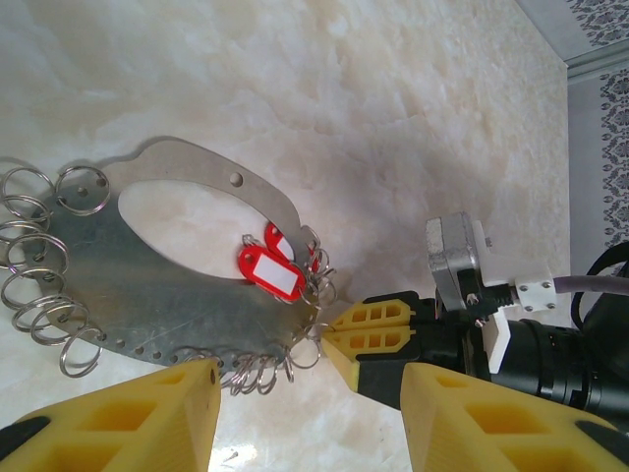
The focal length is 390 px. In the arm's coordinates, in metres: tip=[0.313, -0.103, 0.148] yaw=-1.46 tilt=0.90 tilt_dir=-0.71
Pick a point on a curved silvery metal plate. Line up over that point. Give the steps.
Curved silvery metal plate: pixel (128, 285)
Going straight down, the gripper lands at: (127, 328)
Error right in the image ≈ -0.001 m
Error up in the image ≈ 0.021 m
Image right, in the arm's axes = (cos(yaw), sin(yaw)) = (cos(-1.46), sin(-1.46)) = (0.111, -0.994)
Image up, in the arm's axes = (-sin(yaw), cos(yaw)) = (0.994, 0.111)
Move = error right * image right + error up * image up = -0.001 * (0.111, -0.994) + 0.021 * (0.994, 0.111) = (0.021, 0.003) m
New position = tip + move = (0.313, -0.103) + (0.021, 0.003) = (0.334, -0.100) m
Length of the move = sqrt(0.021^2 + 0.003^2) = 0.021 m
Lined up before moving (within 0.02 m)? 0.021 >= 0.02, so no
